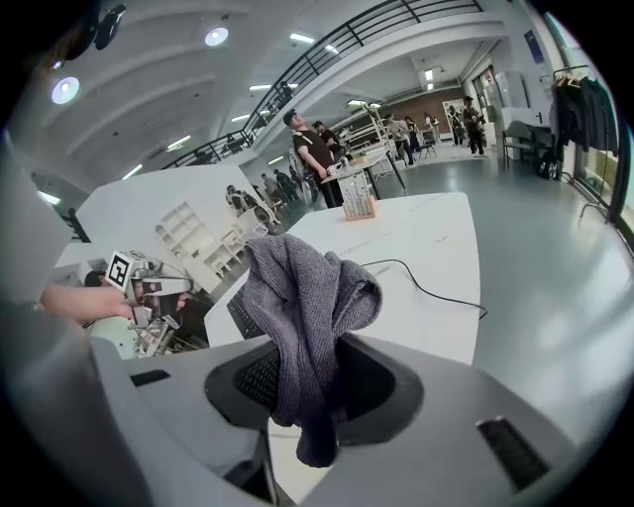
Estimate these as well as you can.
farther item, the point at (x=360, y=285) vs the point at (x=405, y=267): point at (x=405, y=267)
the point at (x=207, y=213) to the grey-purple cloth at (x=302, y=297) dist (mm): 3830
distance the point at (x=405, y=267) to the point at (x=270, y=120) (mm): 5450
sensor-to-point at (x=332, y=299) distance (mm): 91
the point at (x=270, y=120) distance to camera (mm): 3445
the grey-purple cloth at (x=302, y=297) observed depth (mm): 87
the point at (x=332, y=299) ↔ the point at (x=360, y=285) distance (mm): 21
